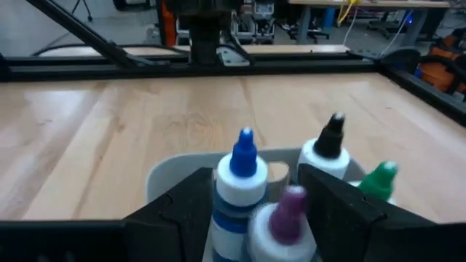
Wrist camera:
- Which direction, left or right from the camera's perspective, does the purple-tipped bottle located at (x=280, y=239) travel if someone pushes it directly away from the green-tipped bottle located at (x=376, y=185)? Format: JSON
- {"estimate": "left"}
- Should a gripper that must stay clear of the purple-tipped bottle located at (x=280, y=239) avoid moving left from the green-tipped bottle located at (x=376, y=185), as seen by the camera? Format: JSON
- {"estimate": "yes"}
- Suppose the image is a map with north at the top. Is the green-tipped bottle located at (x=376, y=185) north of the purple-tipped bottle located at (x=280, y=239)? Format: JSON
- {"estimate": "yes"}
